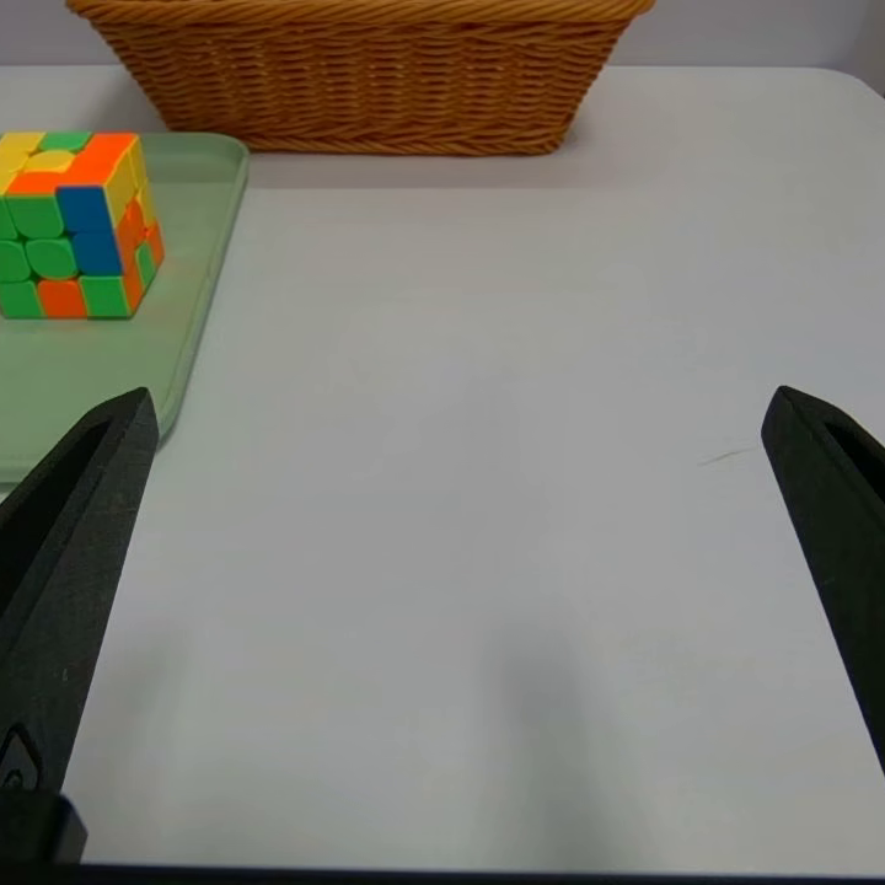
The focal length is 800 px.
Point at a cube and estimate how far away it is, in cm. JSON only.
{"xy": [57, 192], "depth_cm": 29.0}
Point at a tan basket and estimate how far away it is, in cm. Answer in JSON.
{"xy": [298, 75], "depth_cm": 41.2}
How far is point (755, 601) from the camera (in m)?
0.227
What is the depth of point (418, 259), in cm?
36.8
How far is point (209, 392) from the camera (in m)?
0.297
